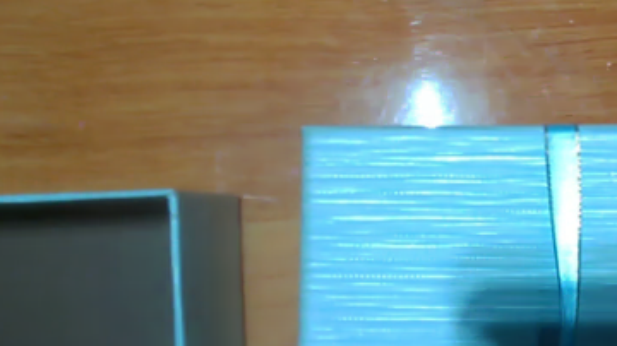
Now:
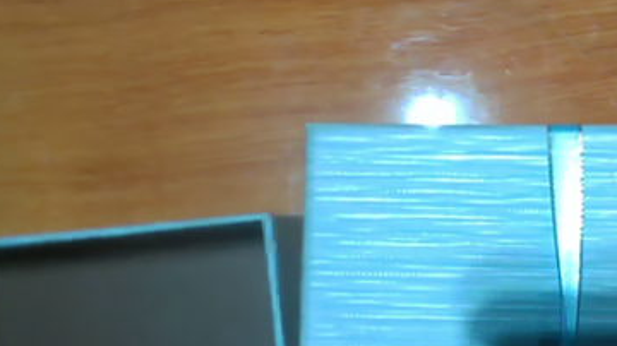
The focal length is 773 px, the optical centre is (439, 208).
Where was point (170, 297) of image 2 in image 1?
[88, 267]
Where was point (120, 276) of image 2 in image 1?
[39, 243]
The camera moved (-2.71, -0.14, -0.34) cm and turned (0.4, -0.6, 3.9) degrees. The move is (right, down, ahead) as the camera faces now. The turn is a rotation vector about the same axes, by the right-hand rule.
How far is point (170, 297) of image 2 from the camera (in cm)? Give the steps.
Match in image 1: (88, 267)
Lens distortion: small
Corrected for the turn = (88, 267) rotated by (-0.4, 0.6, -3.9) degrees = (102, 296)
Shift in x = 102 − 170 = -68 px
Pixels from centre = 102 − 439 = -337 px
Depth = (focal length × move right − pixels from centre × move ahead) ÷ shift = (773 × (-2.71) − (-337) × (-0.34)) ÷ (-68) = (-2094.83 − 114.58) ÷ (-68) = -2209.41 ÷ (-68) = 32.5 cm
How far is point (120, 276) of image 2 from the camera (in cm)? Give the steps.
Match in image 1: (39, 243)
Lens distortion: small
Corrected for the turn = (39, 243) rotated by (-0.4, 0.6, -3.9) degrees = (52, 275)
Shift in x = 52 − 120 = -68 px
Pixels from centre = 52 − 439 = -387 px
Depth = (focal length × move right − pixels from centre × move ahead) ÷ shift = (773 × (-2.71) − (-387) × (-0.34)) ÷ (-68) = (-2094.83 − 131.58) ÷ (-68) = -2226.41 ÷ (-68) = 32.7 cm
